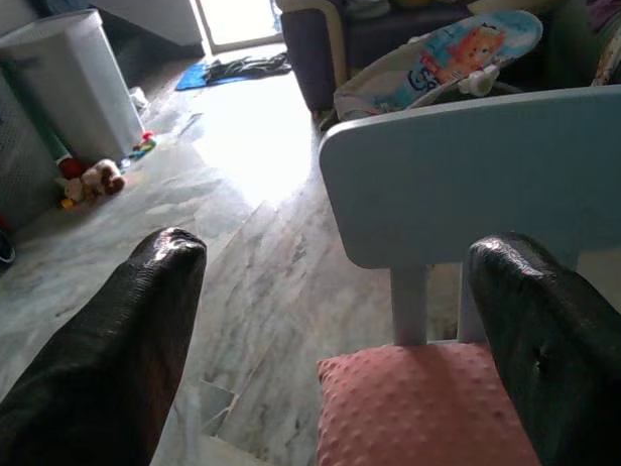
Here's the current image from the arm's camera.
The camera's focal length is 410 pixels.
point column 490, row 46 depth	52 inches
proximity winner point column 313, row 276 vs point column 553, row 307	point column 553, row 307
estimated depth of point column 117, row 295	3 inches
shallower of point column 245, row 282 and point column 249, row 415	point column 249, row 415
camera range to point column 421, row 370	20 inches
